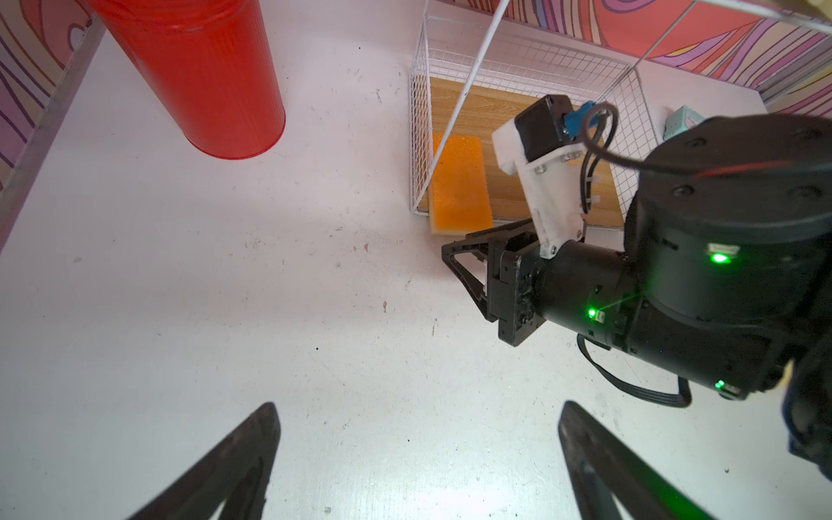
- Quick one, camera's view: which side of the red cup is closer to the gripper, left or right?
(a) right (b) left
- (a)
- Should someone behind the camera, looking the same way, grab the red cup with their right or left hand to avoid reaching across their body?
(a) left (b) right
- (a)
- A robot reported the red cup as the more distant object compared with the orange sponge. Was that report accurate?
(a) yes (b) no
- (b)
